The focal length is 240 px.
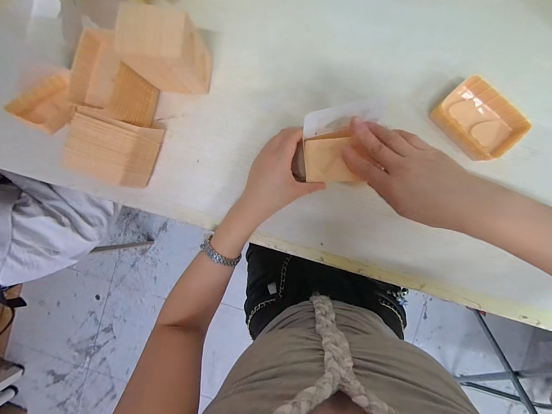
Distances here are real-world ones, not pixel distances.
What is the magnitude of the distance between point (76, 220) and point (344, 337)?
0.690 meters

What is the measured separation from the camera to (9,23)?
0.379m

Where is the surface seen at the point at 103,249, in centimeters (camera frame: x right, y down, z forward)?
(-86.0, 21.4, 117.3)

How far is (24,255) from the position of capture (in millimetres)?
551

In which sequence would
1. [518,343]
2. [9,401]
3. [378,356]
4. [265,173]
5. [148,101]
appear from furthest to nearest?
1. [9,401]
2. [518,343]
3. [148,101]
4. [265,173]
5. [378,356]

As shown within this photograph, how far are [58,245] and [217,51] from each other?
62.3cm

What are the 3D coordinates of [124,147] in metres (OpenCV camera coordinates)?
(-0.203, -0.080, 0.316)

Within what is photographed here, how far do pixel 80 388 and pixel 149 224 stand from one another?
0.938 m

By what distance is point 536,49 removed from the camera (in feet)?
1.057

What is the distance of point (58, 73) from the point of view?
0.370 metres

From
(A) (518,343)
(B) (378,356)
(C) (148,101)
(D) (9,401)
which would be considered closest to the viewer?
(B) (378,356)

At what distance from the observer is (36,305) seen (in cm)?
114.3

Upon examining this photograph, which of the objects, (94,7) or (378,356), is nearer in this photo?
(378,356)

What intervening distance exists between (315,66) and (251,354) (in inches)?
15.52

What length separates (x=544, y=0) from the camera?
323 mm

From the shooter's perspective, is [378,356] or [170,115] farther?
[170,115]

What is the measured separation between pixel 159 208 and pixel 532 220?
45.2 cm

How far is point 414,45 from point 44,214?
32.08 inches

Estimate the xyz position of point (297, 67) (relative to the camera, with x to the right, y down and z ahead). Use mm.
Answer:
(33, -210, 354)

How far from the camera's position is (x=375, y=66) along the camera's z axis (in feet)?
1.147

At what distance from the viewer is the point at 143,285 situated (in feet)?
3.827

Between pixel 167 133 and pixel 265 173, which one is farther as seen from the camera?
pixel 167 133

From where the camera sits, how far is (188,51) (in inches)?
11.39
